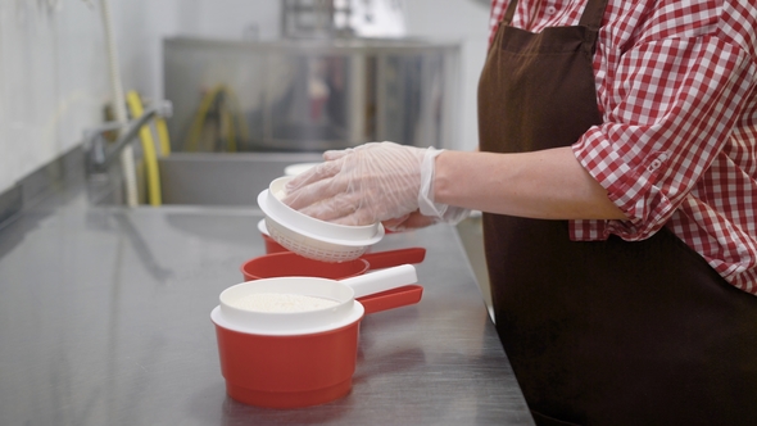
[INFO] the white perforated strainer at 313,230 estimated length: 0.13 m
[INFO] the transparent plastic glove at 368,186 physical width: 0.09 m
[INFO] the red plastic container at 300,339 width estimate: 0.13 m
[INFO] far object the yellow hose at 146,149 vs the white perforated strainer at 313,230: The yellow hose
